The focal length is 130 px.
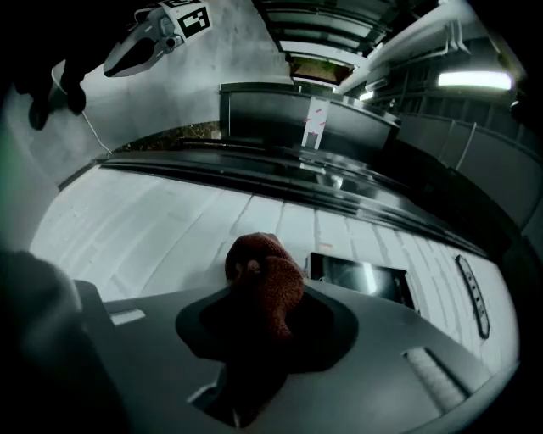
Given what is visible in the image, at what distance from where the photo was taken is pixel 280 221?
0.21 metres

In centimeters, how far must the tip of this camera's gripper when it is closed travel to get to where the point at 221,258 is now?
7.0

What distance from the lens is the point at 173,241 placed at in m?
0.15

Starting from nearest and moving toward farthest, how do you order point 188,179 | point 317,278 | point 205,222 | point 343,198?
point 317,278 → point 205,222 → point 343,198 → point 188,179

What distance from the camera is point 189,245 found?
0.15m

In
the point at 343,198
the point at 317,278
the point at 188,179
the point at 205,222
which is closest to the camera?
the point at 317,278

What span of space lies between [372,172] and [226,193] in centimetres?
127.1

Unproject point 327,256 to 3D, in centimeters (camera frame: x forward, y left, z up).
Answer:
(13.3, -6.3, -4.6)

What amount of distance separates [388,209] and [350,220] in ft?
0.31

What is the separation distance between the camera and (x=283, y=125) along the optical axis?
1662 mm

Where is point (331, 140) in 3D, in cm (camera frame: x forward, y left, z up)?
(166.3, -89.7, 113.1)

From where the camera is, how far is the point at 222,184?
24.9 centimetres

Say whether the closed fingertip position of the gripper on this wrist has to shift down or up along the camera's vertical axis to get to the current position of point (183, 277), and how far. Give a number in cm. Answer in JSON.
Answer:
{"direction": "down", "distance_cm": 1.9}

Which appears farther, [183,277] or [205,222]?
[205,222]

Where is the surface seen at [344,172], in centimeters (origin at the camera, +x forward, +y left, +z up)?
(102.4, -65.5, 38.5)

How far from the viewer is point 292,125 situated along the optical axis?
164.4 centimetres

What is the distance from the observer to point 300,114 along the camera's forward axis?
1518 mm

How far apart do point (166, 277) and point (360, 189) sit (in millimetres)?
367

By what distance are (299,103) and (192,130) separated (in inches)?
58.28

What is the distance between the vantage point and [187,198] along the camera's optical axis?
224mm

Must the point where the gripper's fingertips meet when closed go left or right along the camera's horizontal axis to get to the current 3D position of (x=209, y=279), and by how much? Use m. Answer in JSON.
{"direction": "left", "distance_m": 0.063}

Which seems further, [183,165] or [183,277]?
[183,165]

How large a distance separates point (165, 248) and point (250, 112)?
2.16m

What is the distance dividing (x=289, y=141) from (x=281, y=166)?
1.86 m

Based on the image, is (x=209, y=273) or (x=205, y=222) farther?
(x=205, y=222)

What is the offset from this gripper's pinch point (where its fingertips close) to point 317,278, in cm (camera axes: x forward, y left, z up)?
(0.7, -5.2, -0.8)

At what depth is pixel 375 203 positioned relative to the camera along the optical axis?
21.8 centimetres
